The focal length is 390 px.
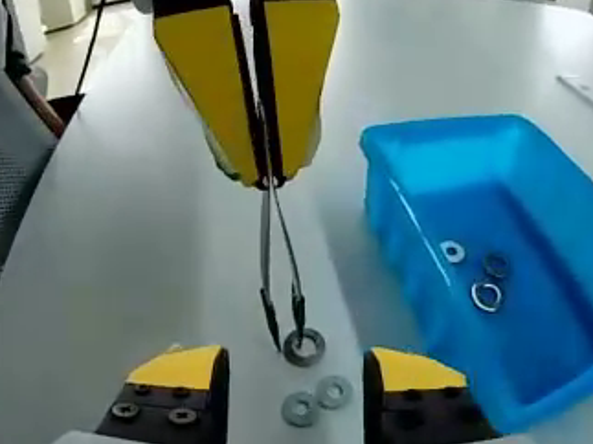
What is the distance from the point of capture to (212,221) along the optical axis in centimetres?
23.1

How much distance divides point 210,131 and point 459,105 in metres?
0.31

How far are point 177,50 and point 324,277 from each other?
141mm

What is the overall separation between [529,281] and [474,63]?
327 mm

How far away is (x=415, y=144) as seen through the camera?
0.21 meters

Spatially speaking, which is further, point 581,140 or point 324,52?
point 581,140

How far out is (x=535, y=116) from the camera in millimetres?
319

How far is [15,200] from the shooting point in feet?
0.82

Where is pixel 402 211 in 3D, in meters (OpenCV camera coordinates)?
(0.048, -0.004, 0.171)

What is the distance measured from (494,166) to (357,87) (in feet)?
0.56

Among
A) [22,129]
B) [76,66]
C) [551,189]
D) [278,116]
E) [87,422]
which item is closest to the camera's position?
[278,116]

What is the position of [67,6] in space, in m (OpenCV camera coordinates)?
(-2.340, -2.090, 2.947)

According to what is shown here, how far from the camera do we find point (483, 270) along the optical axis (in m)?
0.20

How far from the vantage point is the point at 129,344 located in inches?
6.72

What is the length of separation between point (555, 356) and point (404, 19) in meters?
0.54

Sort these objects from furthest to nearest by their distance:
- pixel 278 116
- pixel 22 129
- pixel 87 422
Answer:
pixel 22 129 > pixel 87 422 > pixel 278 116

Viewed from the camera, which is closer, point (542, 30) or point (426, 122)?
point (426, 122)

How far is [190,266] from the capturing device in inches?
8.11

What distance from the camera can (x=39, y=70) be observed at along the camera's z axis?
82.6 cm

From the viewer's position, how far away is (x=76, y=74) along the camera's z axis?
7.247 ft

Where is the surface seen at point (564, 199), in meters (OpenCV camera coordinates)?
(0.158, -0.009, 0.189)

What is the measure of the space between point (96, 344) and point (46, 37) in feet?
13.60

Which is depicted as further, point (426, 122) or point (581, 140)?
point (581, 140)
